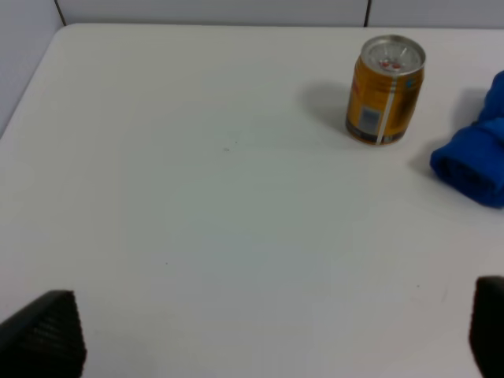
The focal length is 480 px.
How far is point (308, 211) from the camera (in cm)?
44.9
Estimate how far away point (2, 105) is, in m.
0.53
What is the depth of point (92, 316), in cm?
37.8
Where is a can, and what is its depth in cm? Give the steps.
Pixel: (385, 89)
Opposite edges: (376, 144), (395, 35)
Size in pixels = √((395 − 376)² + (144 − 35)²) = 111 px
Real size ≈ 10.9 cm
Distance from the camera = focal length × real size ÷ size in pixels = 480 × 10.9 ÷ 111 = 47.1 cm
